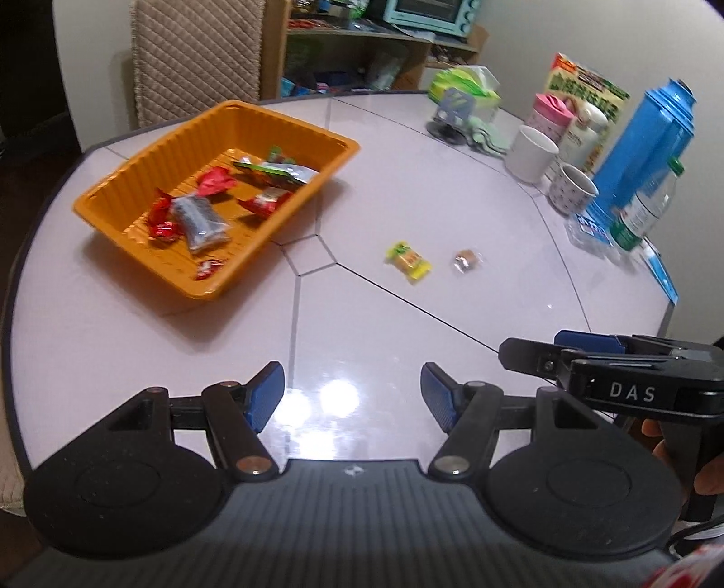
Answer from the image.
Where along the depth axis is the point at (x=203, y=163), counting from the camera?
[a] 41 cm
[b] 72 cm
[c] 127 cm
-> [a] 41 cm
need distance the point at (x=627, y=221) to the point at (x=203, y=163)
[a] 32 cm
[b] 68 cm
[c] 142 cm
-> [b] 68 cm
Could you tell me how far apart the point at (x=294, y=173) and the point at (x=430, y=268) really are?
[a] 10 cm
[b] 19 cm
-> [b] 19 cm
Tell me the distance from the viewpoint to the point at (x=516, y=140).
[a] 89 cm
[b] 52 cm
-> [b] 52 cm
Is the separation between the point at (x=294, y=173) and the camera under 70 cm?
[a] No
[b] Yes
-> [b] Yes
